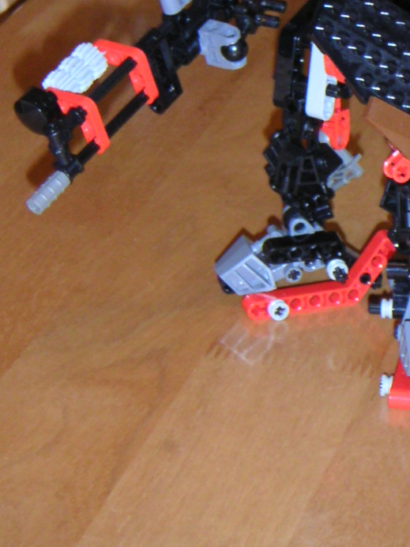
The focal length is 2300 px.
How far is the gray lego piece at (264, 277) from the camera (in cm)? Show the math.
Edges: (214, 269), (322, 264)
Real size ≈ 4.2 cm
Apparent size = √((322 − 214)² + (269 − 264)²) = 108 px
Depth = focal length × real size ÷ apparent size = 2300 × 4.2 ÷ 108 = 89.4 cm
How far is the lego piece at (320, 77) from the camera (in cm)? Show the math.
Edges: (316, 46), (309, 116)
Real size ≈ 2.7 cm
Apparent size = √((316 − 309)² + (116 − 46)²) = 70 px
Depth = focal length × real size ÷ apparent size = 2300 × 2.7 ÷ 70 = 88.7 cm
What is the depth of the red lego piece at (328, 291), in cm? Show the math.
Edges: (250, 319), (394, 248)
Real size ≈ 6.2 cm
Apparent size = √((394 − 250)² + (319 − 248)²) = 161 px
Depth = focal length × real size ÷ apparent size = 2300 × 6.2 ÷ 161 = 88.6 cm
